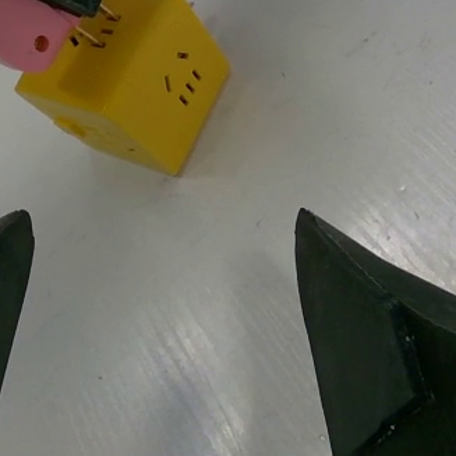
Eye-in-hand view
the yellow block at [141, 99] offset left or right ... Left by 10 mm.
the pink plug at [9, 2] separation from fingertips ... 95 mm.
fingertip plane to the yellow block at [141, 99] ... 73 mm.
